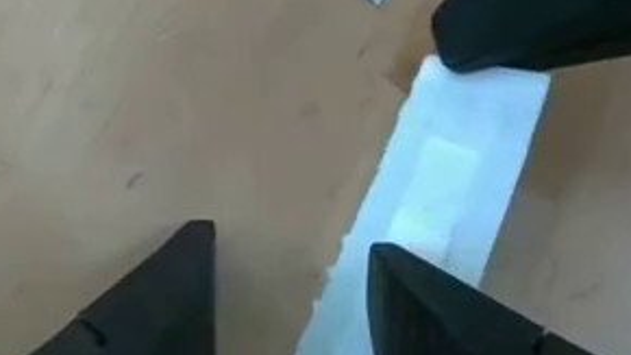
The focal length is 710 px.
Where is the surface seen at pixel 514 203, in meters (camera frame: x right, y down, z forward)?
(0.033, 0.004, 0.124)

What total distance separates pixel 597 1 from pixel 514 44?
1.4cm

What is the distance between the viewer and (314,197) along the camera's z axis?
10.6cm

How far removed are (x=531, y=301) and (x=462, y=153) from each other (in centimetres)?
2.8

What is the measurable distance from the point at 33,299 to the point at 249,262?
30mm

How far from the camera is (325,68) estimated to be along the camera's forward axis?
0.358 ft

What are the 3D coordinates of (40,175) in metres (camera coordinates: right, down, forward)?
(-0.036, 0.000, 0.088)

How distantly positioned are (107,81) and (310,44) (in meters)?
0.032

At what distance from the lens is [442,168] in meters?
0.116

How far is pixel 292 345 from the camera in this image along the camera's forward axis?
10.2 centimetres

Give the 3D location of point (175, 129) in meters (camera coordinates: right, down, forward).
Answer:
(-0.020, -0.007, 0.097)

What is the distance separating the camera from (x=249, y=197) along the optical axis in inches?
3.99

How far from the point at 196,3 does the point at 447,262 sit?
0.183 feet

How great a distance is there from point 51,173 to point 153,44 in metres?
0.023

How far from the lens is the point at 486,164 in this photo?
0.390 feet

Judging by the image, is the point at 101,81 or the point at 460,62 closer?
the point at 101,81

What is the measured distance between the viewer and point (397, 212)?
113 millimetres

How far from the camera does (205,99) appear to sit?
10.0cm

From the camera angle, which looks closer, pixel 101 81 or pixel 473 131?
pixel 101 81

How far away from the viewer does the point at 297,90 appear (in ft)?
0.350
